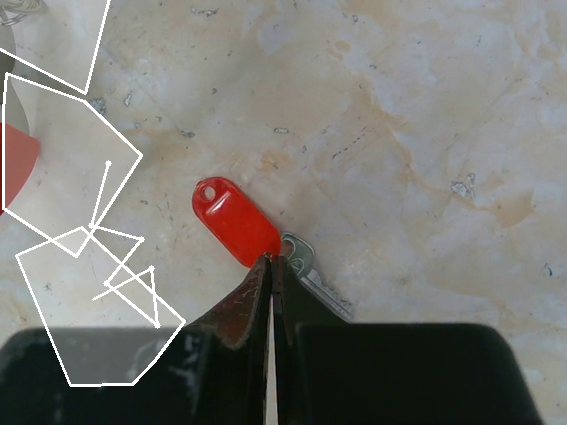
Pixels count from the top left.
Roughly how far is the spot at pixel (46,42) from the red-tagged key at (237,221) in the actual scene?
4.6 in
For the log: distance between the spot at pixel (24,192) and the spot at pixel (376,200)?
6.5 in
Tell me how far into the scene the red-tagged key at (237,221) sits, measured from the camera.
6.2 in
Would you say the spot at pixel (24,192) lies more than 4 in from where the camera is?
Yes
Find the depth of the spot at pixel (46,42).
6.1 in
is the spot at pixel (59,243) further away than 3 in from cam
Yes
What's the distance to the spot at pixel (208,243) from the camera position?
6.4 in
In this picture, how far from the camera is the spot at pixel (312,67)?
6.0 in
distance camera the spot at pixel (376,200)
6.3 in
